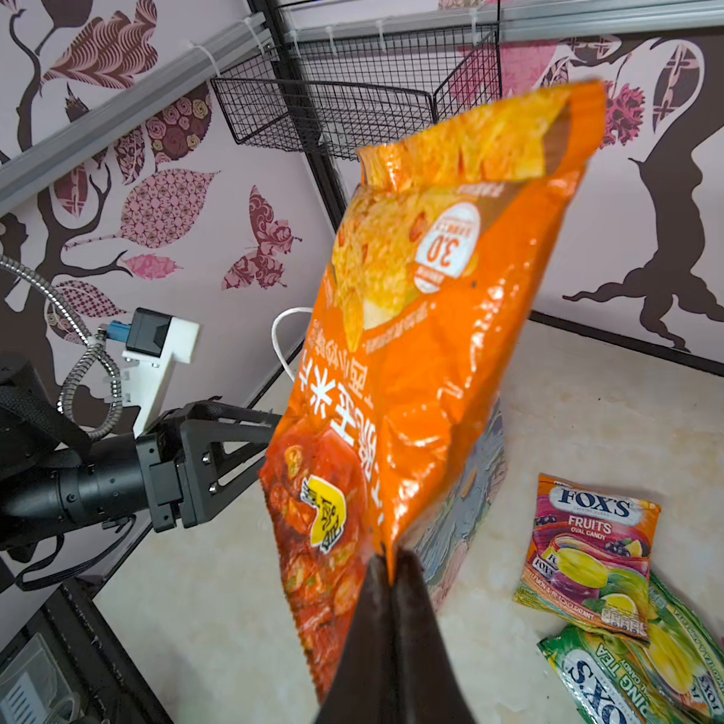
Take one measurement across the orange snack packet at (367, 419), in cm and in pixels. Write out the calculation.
Real span ~ 15.0 cm
Edges: (290, 606), (499, 102)
Span in the image = sqrt((499 - 290)**2 + (606 - 102)**2) = 546 px
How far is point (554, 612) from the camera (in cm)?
43.4
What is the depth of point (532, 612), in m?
0.460
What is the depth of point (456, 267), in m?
0.092
